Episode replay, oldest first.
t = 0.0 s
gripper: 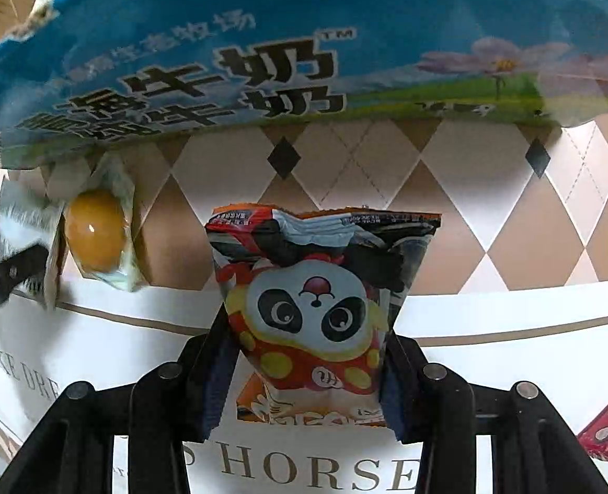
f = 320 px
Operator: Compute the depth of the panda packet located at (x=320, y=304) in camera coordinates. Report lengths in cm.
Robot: 8.6
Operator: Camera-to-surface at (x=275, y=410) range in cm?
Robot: 10.3
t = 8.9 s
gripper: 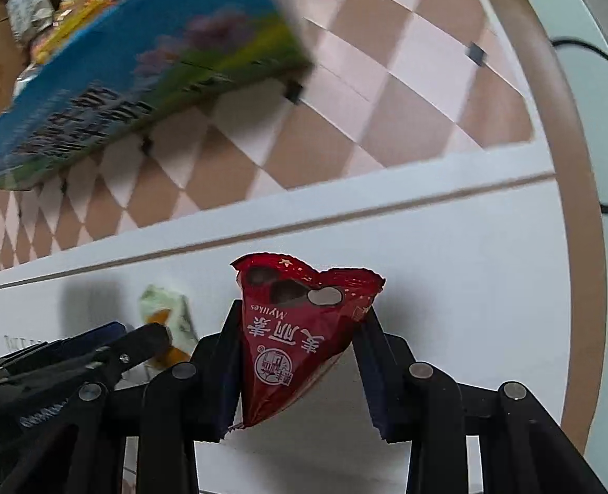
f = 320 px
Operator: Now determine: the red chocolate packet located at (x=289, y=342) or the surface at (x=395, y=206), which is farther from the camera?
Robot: surface at (x=395, y=206)
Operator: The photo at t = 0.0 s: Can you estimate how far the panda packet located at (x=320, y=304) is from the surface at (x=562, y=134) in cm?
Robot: 15.6
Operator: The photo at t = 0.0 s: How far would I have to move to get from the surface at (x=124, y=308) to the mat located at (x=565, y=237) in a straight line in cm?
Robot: 25.8
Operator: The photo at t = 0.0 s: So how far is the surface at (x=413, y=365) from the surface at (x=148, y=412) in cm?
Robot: 7.1
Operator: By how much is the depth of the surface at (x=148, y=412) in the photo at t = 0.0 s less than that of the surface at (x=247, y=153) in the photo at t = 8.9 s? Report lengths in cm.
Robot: 17.1
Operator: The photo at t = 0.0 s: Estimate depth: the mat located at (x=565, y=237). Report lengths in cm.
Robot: 12.8
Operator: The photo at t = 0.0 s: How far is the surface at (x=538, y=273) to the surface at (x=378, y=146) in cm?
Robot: 10.7
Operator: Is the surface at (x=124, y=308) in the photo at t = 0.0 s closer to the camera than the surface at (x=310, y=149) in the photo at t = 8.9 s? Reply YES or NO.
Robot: YES
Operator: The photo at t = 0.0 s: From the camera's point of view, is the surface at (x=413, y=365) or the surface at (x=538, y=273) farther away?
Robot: surface at (x=538, y=273)
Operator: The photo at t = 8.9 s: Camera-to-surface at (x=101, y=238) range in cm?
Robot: 28.9
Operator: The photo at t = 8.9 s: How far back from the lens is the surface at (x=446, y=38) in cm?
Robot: 17.9
